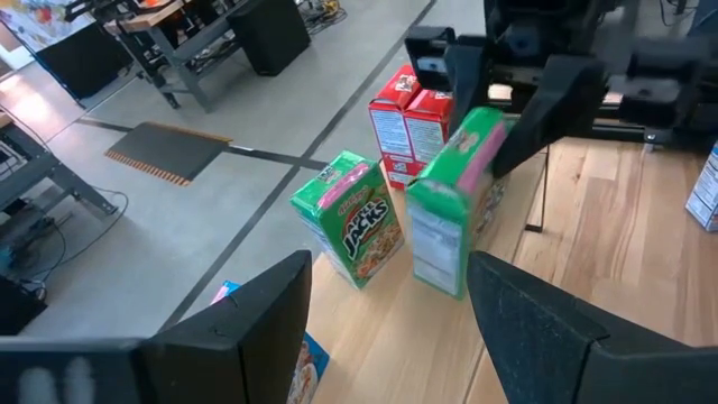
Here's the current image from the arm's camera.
side-to-side offset of the green cereal box seen at (342, 203) from fingertips
Give it in cm. No need to be exact. Reply in plain English.
Roughly 3 cm left.

Would moving the gripper 30 cm in its pointing direction leave it still before the blue box seen at (312, 360)?
no

Please tell me the depth of the green cereal box seen at (342, 203) as seen from the camera. Give it in cm. No need to be exact. Reply in plain English.
Maybe 30 cm.

The blue box seen at (312, 360) — how much sideways and how much up or down to line up in cm? No need to be exact. Reply in plain English.
That's 5 cm left and 17 cm down.

